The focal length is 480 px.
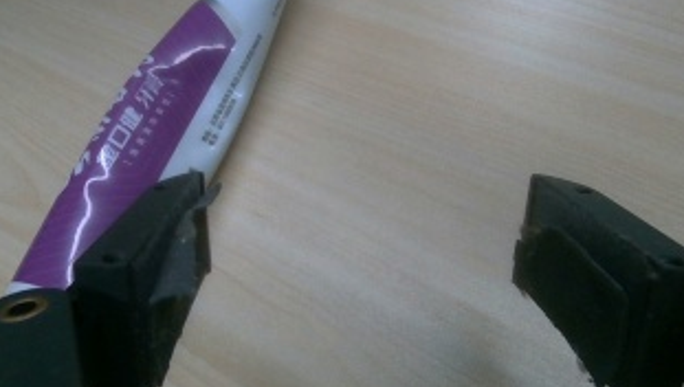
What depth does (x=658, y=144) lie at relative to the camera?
157 millimetres

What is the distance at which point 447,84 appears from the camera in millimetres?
175

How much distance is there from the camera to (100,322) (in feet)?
0.213

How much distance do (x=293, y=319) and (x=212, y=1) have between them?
11.1 centimetres

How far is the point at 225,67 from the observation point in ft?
0.511

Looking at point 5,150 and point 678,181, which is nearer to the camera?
point 678,181

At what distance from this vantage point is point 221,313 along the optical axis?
5.43 inches

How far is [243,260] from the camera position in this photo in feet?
0.478

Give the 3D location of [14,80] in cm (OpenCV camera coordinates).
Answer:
(-13.8, -4.8, 19.2)

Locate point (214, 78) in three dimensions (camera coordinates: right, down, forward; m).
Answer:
(-0.042, -0.038, 0.154)

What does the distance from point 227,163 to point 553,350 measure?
11.3 cm

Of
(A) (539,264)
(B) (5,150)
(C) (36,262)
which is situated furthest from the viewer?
(B) (5,150)

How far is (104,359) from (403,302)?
0.285ft

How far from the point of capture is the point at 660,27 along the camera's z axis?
0.597 feet

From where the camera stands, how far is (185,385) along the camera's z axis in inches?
5.06

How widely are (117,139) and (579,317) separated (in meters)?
0.120

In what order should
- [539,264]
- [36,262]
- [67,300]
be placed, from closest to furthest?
1. [67,300]
2. [539,264]
3. [36,262]

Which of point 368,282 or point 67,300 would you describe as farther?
point 368,282

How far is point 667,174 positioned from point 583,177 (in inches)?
0.97

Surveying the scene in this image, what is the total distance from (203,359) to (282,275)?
31 mm

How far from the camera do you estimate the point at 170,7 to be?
20.8cm

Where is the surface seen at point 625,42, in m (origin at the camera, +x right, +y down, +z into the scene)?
(0.106, -0.056, 0.179)

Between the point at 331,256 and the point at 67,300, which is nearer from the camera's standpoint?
the point at 67,300
